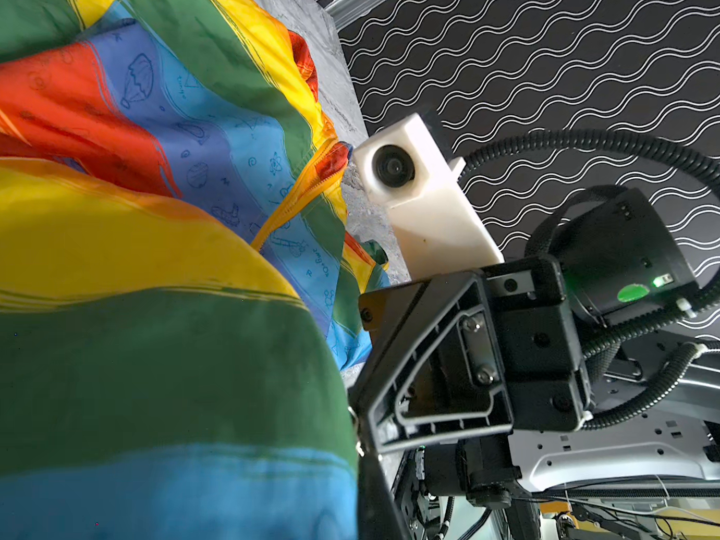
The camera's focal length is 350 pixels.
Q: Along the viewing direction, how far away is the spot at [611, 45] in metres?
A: Roughly 0.577 metres
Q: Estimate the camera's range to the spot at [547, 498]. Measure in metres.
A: Roughly 0.422 metres
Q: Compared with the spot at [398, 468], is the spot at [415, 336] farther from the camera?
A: No
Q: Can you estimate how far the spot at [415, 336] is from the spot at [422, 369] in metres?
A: Roughly 0.035 metres
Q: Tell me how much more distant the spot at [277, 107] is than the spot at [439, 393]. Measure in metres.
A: Roughly 0.143 metres
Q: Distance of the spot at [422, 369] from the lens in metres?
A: Roughly 0.159 metres
